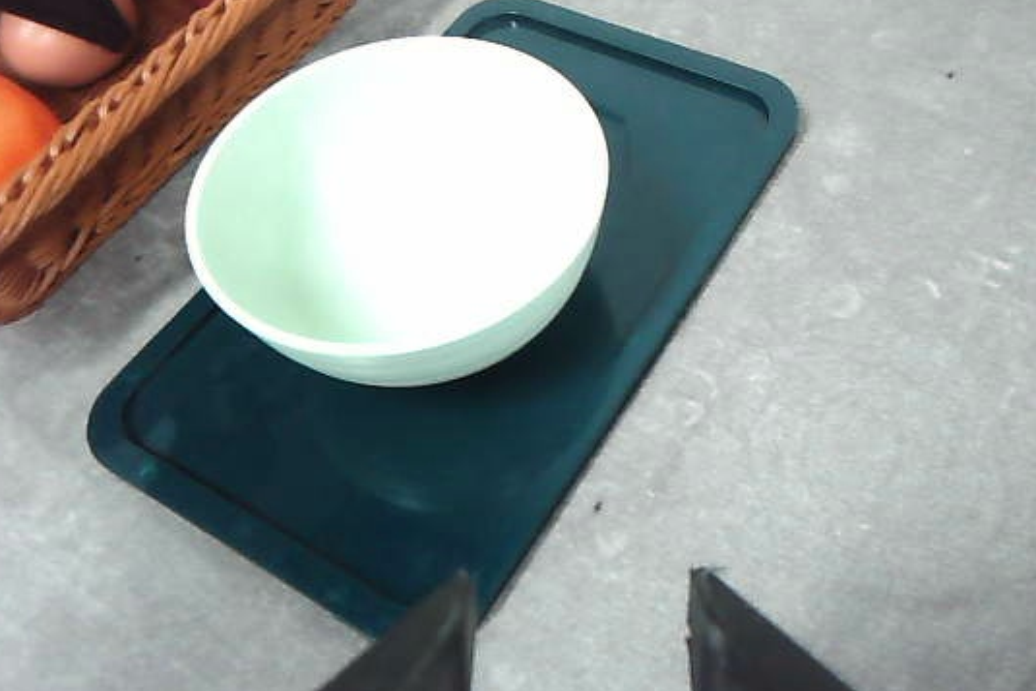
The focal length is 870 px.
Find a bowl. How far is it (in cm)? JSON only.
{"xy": [401, 206], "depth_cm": 32.9}
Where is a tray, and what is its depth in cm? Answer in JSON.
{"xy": [678, 144], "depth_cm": 35.5}
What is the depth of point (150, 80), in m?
0.31
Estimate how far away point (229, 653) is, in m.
0.27
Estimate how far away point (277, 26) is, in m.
0.37
